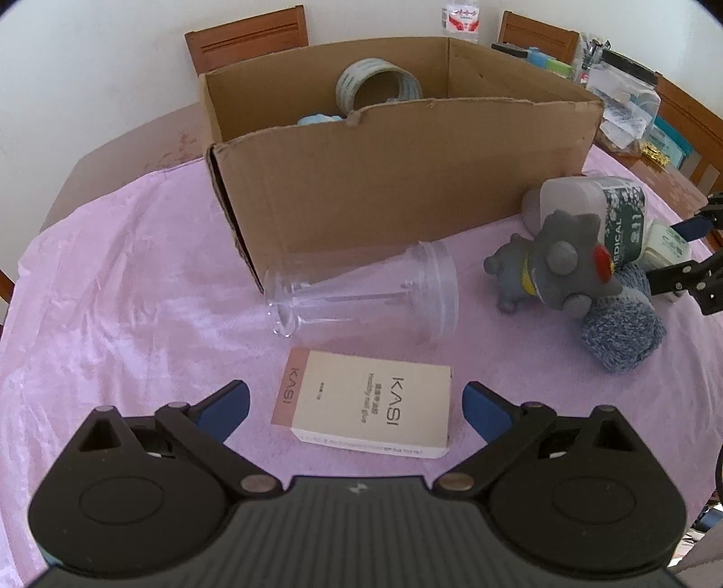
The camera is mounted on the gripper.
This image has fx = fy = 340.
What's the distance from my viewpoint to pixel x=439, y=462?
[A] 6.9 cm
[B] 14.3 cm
[B] 14.3 cm

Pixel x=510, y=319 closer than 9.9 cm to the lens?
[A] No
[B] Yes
[A] No

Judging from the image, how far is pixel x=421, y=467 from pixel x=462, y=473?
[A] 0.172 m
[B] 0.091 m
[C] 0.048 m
[B] 0.091 m

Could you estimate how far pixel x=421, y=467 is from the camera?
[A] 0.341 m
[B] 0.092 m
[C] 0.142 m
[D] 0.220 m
[C] 0.142 m

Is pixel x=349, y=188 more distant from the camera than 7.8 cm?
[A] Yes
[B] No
[A] Yes

